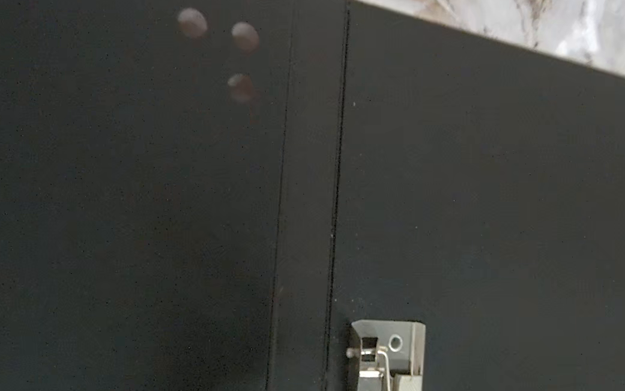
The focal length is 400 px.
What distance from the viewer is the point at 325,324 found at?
0.125m

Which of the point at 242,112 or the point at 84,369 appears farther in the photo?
the point at 242,112

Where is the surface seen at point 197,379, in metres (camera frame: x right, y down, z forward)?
(-0.033, 0.050, 0.113)

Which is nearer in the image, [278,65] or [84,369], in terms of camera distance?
[84,369]

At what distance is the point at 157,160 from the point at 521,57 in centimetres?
13.8

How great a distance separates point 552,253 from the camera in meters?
0.155

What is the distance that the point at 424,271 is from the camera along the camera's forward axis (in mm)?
136

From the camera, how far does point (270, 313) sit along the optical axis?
4.75 inches

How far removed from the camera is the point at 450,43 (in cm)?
15.0

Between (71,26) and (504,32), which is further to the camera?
(504,32)

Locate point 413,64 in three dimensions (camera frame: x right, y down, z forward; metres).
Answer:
(0.036, -0.041, 0.145)

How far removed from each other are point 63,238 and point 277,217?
5.7 centimetres

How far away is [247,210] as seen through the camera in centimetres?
12.4

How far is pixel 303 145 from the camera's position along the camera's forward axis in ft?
0.429

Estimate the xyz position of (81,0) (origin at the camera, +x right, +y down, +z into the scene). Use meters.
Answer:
(-0.062, -0.048, 0.122)

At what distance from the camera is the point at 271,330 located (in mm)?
120

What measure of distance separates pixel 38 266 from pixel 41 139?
3.1cm

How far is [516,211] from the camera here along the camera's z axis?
0.151 m

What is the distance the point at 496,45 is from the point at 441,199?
0.199 ft

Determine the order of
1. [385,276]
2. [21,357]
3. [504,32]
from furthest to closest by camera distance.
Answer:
[504,32] > [385,276] > [21,357]

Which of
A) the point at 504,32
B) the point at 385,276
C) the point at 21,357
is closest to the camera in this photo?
the point at 21,357

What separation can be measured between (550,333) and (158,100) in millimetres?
161

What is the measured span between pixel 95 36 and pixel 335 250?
8.8 centimetres
